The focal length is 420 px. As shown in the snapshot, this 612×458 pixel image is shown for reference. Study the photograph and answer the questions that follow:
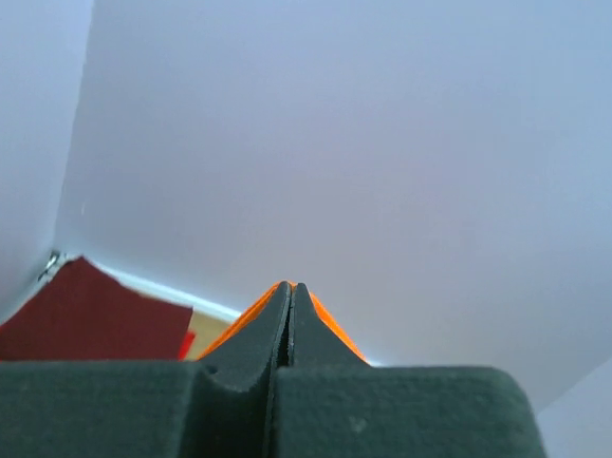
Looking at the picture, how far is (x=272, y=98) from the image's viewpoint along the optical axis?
0.643 metres

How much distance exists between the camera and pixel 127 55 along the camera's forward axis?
61.5 cm

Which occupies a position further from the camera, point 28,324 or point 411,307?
point 411,307

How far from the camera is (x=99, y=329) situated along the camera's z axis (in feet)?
2.064

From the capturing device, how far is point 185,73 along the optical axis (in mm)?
627

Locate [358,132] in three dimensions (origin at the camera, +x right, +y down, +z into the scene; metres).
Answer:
(0.085, -0.155, 0.668)

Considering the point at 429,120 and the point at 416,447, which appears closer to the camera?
the point at 416,447

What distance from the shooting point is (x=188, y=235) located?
2.548ft

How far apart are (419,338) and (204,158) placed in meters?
0.588

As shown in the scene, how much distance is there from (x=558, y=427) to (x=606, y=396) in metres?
0.142

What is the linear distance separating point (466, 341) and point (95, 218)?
2.638 feet

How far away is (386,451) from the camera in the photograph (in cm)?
2.9

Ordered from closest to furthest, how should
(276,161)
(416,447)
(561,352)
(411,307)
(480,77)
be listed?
(416,447), (480,77), (276,161), (411,307), (561,352)

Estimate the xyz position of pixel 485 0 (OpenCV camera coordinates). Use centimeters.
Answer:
(24.4, -31.1, 56.3)

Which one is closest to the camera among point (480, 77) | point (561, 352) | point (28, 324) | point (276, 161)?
point (28, 324)

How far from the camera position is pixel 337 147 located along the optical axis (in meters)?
0.682

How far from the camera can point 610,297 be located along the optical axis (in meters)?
0.833

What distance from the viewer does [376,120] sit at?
657 millimetres

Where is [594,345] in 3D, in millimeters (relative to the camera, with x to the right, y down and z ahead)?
(647, 262, 906)

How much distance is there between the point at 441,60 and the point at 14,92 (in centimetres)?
55.4

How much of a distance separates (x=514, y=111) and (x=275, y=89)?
373 millimetres

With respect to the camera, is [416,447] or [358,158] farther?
[358,158]

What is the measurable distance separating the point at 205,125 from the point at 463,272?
1.814 feet
